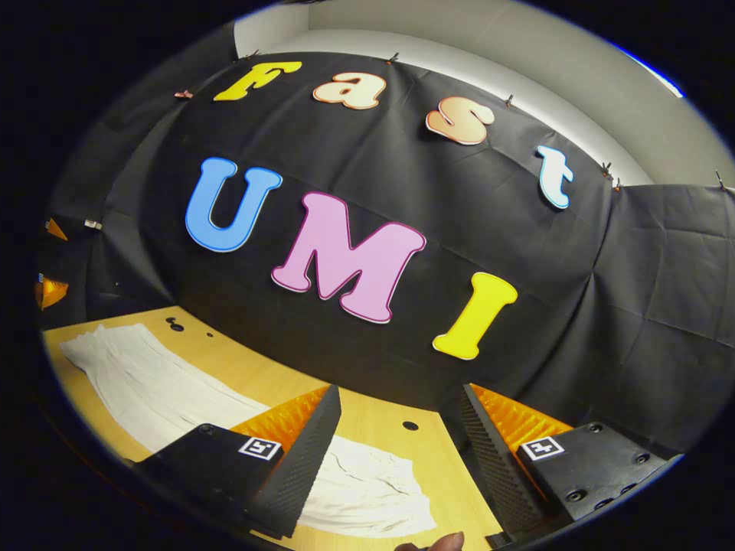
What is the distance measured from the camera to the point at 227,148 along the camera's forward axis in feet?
1.921

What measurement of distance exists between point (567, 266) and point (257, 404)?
1.035 metres

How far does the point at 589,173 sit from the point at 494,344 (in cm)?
85.1

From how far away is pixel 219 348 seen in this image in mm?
659

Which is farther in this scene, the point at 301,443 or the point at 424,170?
the point at 424,170

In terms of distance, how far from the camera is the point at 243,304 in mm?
712

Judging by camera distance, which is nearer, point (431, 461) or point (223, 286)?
point (431, 461)

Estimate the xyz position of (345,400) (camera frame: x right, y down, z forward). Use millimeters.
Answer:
(-80, 450, 688)

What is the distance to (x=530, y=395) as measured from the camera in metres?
0.677

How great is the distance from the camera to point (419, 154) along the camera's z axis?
2.013ft

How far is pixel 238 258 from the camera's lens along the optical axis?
26.67 inches

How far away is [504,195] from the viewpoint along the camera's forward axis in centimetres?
60.3

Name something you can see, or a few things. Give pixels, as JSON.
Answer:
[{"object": "trousers", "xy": [148, 383]}]

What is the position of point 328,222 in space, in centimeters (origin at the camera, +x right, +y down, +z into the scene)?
(-10.8, -16.1, 64.1)

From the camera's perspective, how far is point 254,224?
2.176 feet

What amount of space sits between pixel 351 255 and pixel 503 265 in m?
0.433

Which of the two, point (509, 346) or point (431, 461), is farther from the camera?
point (509, 346)

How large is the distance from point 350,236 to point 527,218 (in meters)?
0.533
